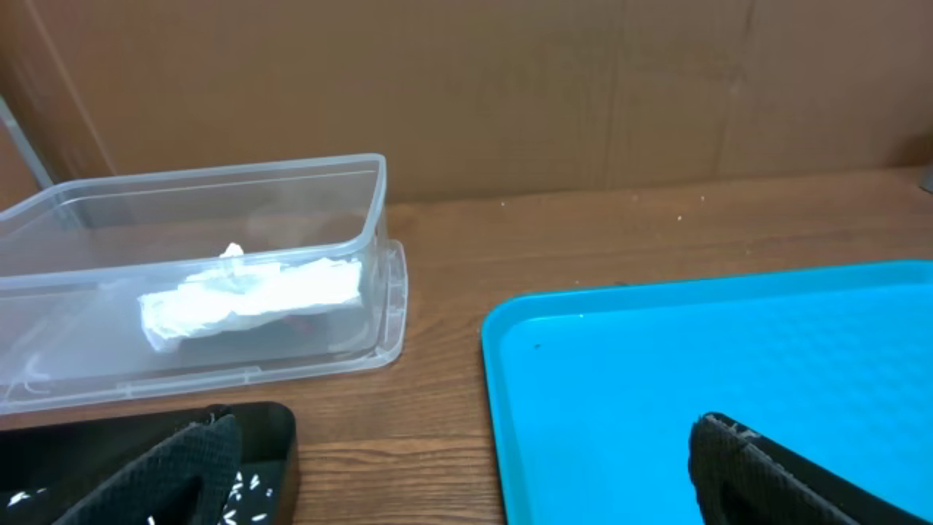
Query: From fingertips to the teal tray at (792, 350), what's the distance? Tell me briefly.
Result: Looks like 13.1 in.
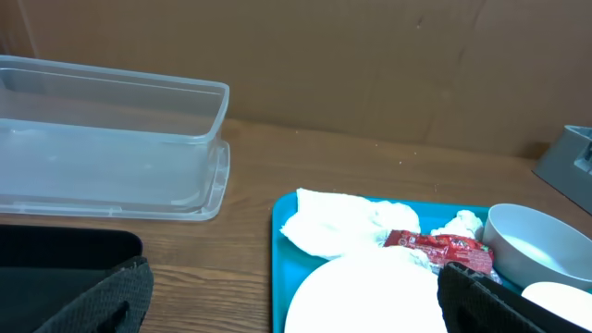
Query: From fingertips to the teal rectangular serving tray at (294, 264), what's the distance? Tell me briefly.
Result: Looks like 8.7 in.
